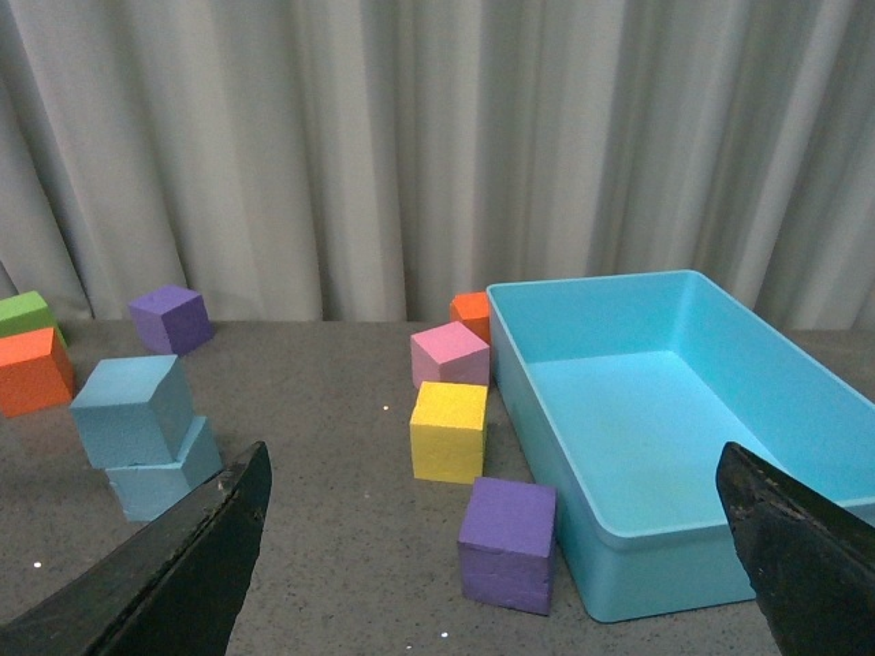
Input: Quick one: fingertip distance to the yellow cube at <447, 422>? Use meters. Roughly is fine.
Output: 0.34 meters.
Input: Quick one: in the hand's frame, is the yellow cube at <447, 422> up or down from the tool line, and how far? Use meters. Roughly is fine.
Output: Down by 0.21 meters.
